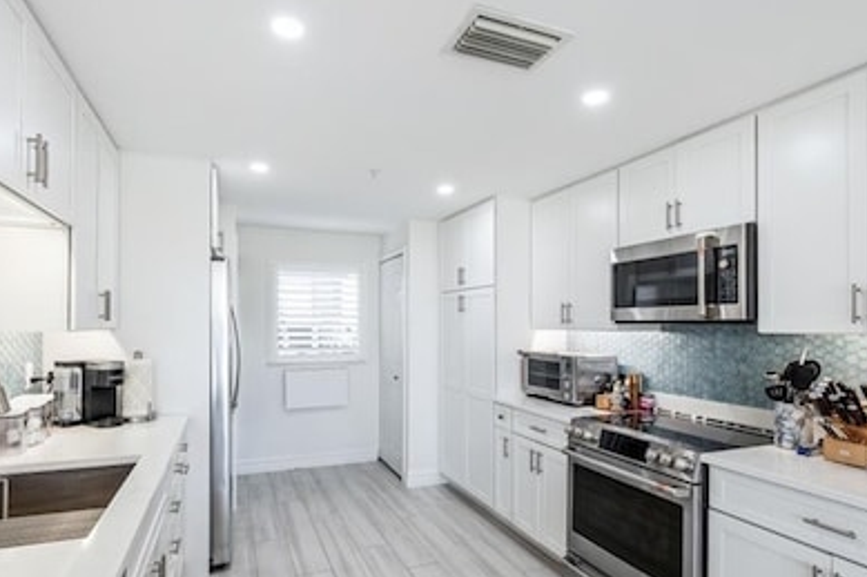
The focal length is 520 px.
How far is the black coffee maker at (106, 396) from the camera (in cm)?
260.4
